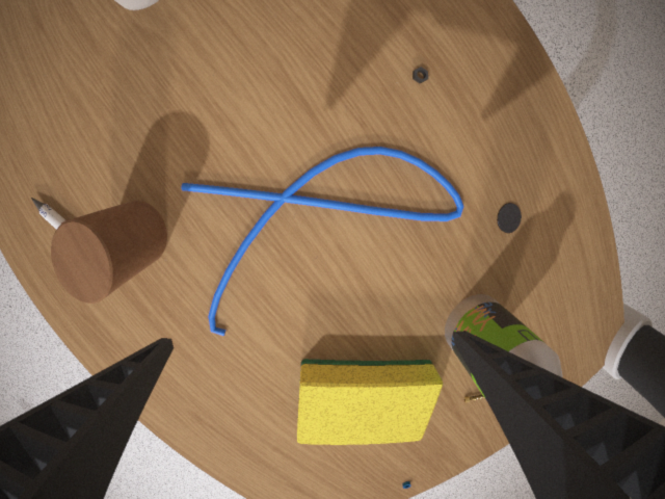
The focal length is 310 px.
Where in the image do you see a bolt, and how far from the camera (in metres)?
(472,398), 0.255 metres

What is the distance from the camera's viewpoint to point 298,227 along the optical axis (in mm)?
205

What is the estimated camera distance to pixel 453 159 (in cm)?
19.9

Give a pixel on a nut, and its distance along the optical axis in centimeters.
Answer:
(421,71), 17.8 centimeters

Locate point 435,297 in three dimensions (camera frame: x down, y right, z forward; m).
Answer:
(0.036, 0.079, 0.226)

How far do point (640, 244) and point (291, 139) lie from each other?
191.9 centimetres

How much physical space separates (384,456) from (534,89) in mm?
367

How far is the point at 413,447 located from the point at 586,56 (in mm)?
1540

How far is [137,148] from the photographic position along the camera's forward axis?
7.10 inches

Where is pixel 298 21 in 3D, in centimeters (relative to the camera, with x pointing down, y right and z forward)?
(-15.0, -2.0, 16.6)

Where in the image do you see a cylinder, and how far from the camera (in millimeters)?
(107,248), 128 millimeters

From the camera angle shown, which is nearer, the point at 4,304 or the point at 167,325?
the point at 167,325

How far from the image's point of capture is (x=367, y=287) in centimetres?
22.0

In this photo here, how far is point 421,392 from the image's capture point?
212 millimetres

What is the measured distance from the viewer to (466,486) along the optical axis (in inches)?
58.30

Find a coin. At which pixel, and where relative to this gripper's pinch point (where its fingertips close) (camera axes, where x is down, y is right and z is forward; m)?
(508, 217), offset (-0.056, 0.140, 0.112)

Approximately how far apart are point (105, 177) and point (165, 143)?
2.27 inches

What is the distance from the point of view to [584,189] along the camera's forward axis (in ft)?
0.693

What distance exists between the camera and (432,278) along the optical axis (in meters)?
0.221

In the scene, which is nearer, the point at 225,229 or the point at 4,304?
the point at 225,229

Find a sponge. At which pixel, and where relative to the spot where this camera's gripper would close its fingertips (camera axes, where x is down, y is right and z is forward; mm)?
(366, 400), offset (79, 32, 111)

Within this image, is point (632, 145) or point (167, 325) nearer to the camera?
point (167, 325)
